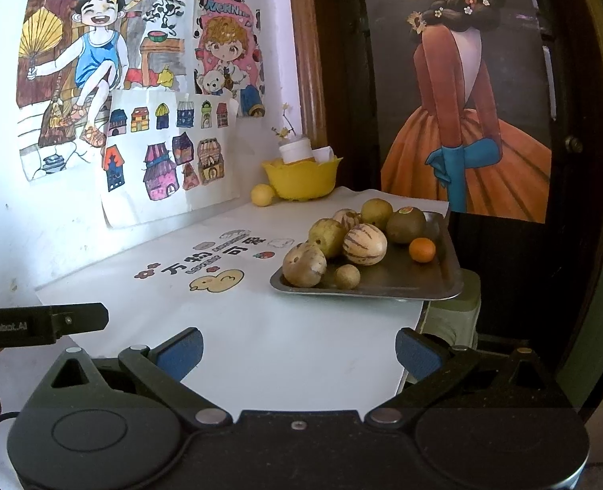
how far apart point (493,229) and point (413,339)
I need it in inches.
37.3 inches
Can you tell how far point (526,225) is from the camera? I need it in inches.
30.5 inches
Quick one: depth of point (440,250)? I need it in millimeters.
356 millimeters
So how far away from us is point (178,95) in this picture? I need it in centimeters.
53.0 centimeters
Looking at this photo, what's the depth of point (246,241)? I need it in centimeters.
50.0 centimeters
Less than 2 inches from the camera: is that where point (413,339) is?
Nope
